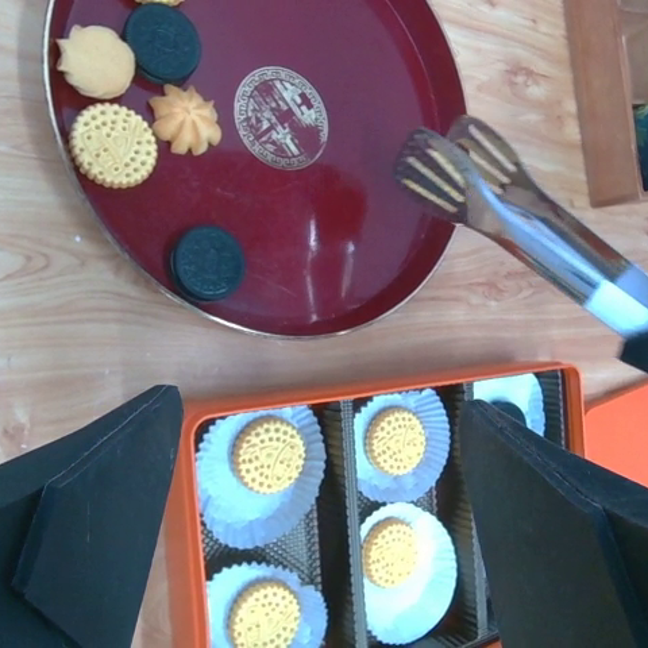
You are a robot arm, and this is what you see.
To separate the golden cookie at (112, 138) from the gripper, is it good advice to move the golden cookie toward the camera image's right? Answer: no
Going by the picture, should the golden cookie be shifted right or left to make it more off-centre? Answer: left
